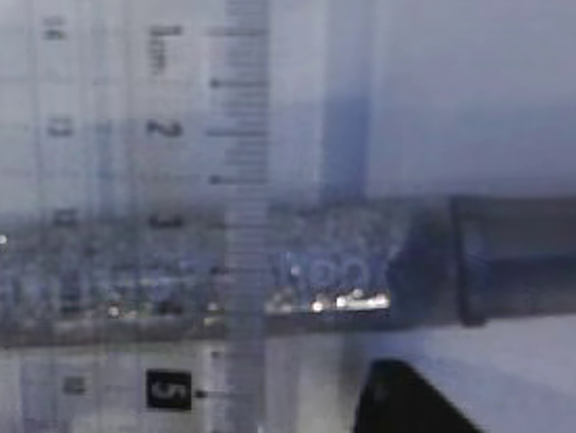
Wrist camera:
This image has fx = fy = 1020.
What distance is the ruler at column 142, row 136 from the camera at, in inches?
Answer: The estimated depth of the ruler at column 142, row 136 from the camera is 4in.
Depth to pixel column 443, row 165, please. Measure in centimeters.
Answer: Looking through the camera, pixel column 443, row 165 is about 12cm away.
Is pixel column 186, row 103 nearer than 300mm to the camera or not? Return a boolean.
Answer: True
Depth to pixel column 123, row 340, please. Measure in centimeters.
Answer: From the viewpoint of this photo, pixel column 123, row 340 is 12cm away.
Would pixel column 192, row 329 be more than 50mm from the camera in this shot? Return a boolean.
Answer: True
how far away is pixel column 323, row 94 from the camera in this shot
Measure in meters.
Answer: Relative to the camera, pixel column 323, row 94 sits at a depth of 0.11m.
